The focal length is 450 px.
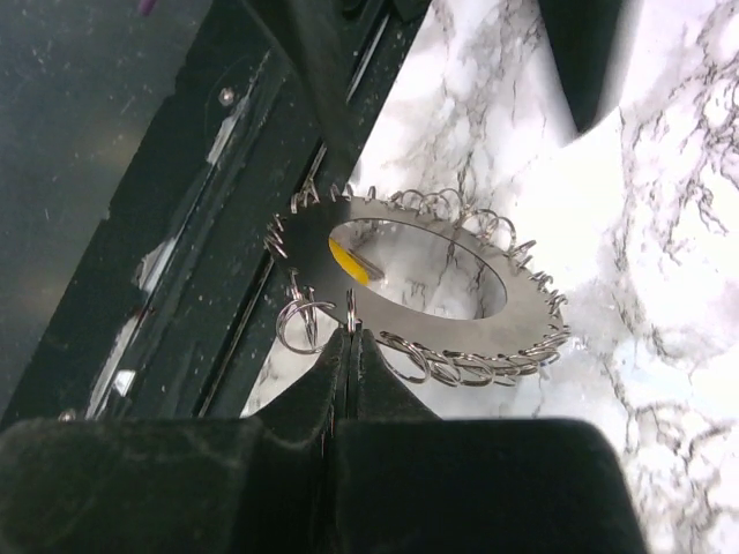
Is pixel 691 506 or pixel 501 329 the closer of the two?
pixel 501 329

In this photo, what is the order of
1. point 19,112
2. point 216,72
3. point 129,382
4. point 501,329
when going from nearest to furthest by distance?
point 501,329 < point 129,382 < point 216,72 < point 19,112

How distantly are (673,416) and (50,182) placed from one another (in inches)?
17.00

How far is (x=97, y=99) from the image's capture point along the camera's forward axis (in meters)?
0.34

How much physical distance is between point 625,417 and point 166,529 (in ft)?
0.87

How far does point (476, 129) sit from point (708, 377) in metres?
0.19

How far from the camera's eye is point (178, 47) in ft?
1.10

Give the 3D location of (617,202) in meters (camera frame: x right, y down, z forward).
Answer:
(0.144, -0.045, 0.264)

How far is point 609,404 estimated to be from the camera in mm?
244

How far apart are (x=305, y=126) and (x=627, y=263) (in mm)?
220

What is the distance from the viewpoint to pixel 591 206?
0.874 ft

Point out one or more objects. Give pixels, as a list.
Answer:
- keyring (461, 326)

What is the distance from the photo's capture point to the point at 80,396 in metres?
0.29

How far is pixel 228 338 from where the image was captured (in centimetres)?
28.9

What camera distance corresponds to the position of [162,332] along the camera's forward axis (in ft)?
0.97

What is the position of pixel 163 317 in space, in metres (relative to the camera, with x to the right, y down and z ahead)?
(-0.137, 0.025, 0.296)

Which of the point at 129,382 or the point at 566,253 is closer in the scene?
the point at 566,253

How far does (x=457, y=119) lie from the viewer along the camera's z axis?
291 mm
